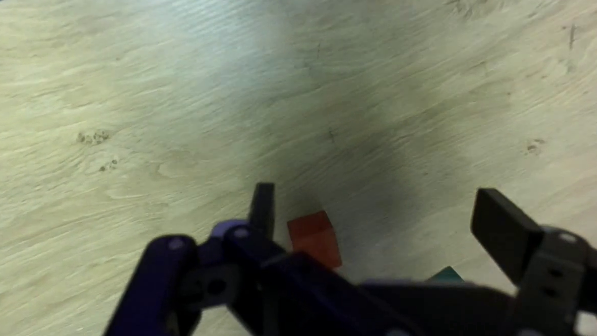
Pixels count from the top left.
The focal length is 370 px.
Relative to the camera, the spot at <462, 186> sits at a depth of 375 mm.
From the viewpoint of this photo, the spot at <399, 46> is 339 mm away.
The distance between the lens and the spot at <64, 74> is 306 mm.
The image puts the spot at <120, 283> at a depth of 349 mm.
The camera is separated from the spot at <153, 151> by 329 mm.
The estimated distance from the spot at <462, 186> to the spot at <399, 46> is 152 mm.
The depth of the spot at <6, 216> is 327 mm.
